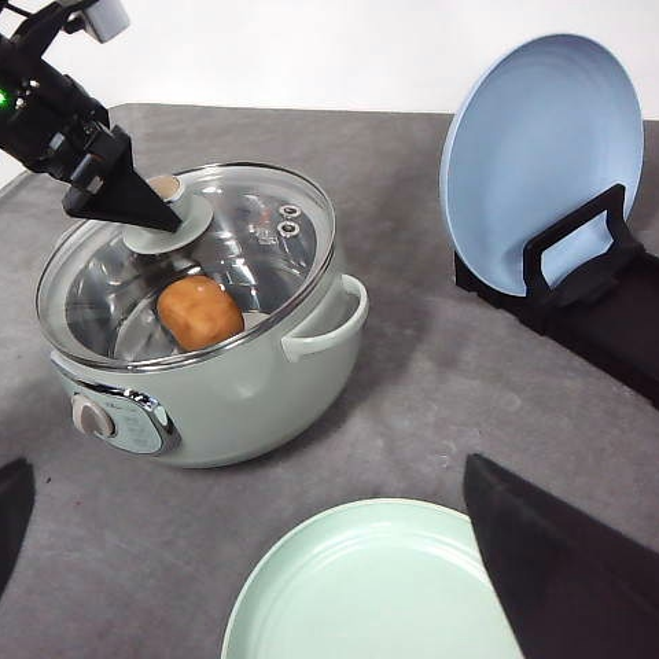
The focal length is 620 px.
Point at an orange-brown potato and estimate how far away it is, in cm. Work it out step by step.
Location: (197, 309)
Endpoints: (166, 327), (230, 295)
Apparent size = sqrt((230 - 166)^2 + (327 - 295)^2) = 72 px
True size ≈ 6.0 cm
Distance = focal length * true size / apparent size = 620 * 6.0 / 72 = 51.7 cm
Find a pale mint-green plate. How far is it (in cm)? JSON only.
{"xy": [379, 577], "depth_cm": 39.7}
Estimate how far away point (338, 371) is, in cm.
46.0
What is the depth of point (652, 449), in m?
0.419
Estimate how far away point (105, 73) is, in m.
1.076
